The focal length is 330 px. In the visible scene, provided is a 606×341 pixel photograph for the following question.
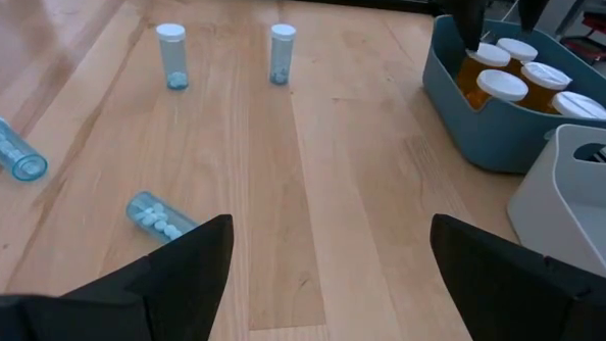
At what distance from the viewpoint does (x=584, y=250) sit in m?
0.206

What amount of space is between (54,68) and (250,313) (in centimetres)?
34.1

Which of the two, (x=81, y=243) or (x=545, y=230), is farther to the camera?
(x=545, y=230)

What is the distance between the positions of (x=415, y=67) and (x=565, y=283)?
1.478ft

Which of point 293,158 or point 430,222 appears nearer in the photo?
point 430,222

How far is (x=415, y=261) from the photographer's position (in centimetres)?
24.4

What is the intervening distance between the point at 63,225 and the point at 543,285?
0.873ft

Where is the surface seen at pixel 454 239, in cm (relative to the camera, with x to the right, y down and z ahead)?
(4.2, 1.9, 9.2)

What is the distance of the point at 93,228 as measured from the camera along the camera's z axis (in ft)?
0.741

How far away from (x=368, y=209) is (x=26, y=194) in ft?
0.850

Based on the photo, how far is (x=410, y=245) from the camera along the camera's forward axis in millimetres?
254

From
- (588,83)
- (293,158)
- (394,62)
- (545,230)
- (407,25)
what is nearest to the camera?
(545,230)

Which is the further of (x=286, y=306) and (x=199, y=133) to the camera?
(x=199, y=133)

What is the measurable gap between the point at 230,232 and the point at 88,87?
32.3 cm

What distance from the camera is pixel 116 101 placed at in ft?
1.065

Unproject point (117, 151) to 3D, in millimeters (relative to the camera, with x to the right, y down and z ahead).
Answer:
(-158, -16, 279)

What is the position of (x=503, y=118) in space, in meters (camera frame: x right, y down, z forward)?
(0.167, -0.043, 0.276)

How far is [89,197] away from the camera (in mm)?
242

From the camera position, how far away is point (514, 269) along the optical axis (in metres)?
0.070

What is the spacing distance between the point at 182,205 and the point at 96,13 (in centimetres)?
37.4

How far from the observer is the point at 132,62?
0.379 metres

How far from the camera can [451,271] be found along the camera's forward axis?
0.308 feet

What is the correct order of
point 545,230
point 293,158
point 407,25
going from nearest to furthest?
point 545,230
point 293,158
point 407,25
